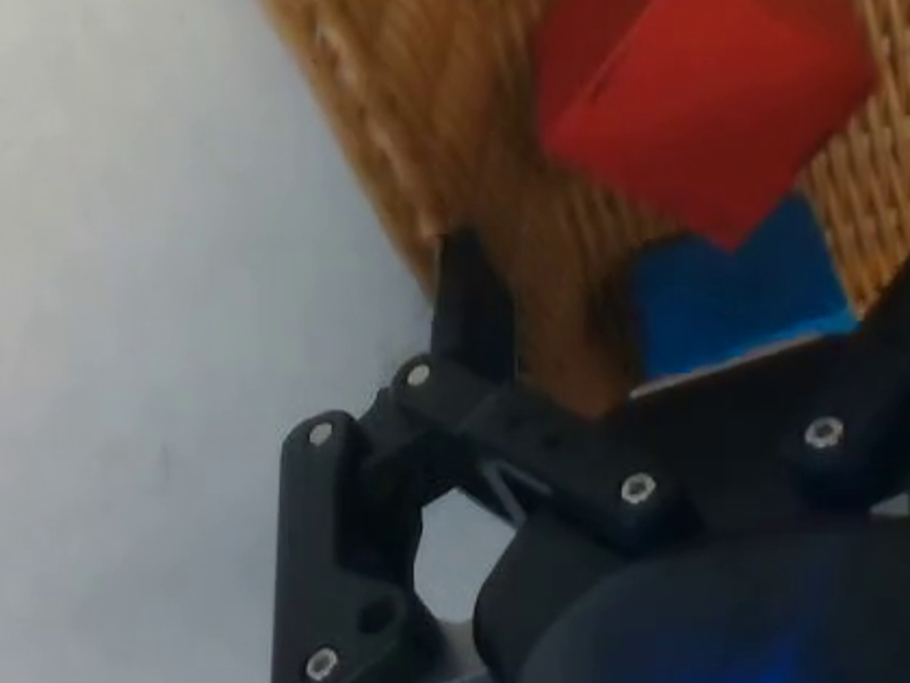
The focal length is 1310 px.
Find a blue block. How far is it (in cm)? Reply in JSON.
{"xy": [713, 308], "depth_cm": 31.8}
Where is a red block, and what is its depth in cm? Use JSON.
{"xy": [703, 48], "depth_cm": 25.1}
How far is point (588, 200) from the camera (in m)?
0.34
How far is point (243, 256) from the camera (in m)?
0.36
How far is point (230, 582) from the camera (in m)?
0.45
